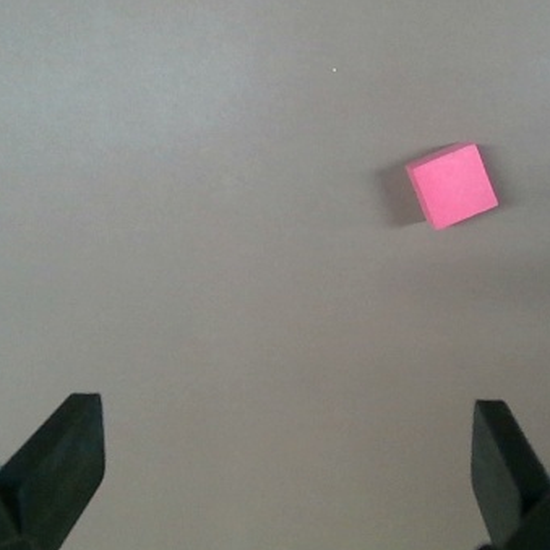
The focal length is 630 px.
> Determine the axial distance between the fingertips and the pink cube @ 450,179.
0.396 m
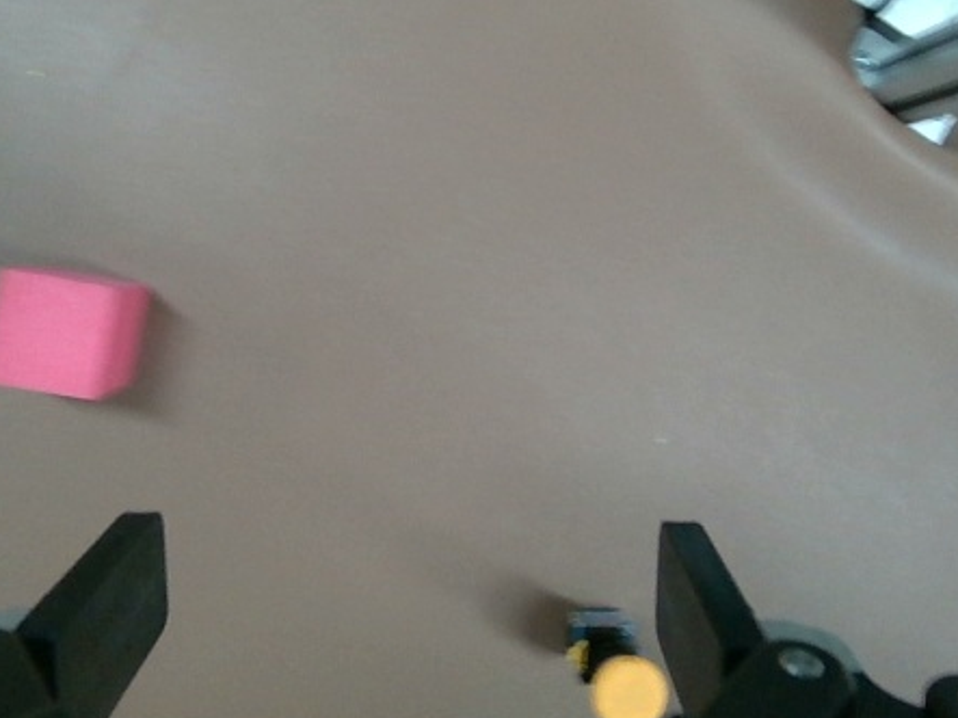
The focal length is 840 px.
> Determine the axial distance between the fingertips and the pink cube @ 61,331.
0.264 m
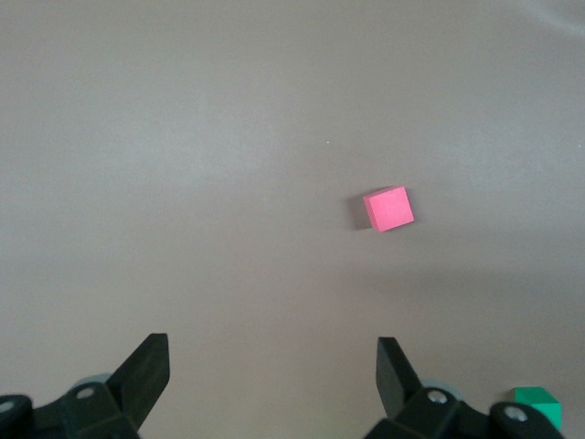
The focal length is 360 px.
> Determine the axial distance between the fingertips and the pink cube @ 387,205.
0.417 m
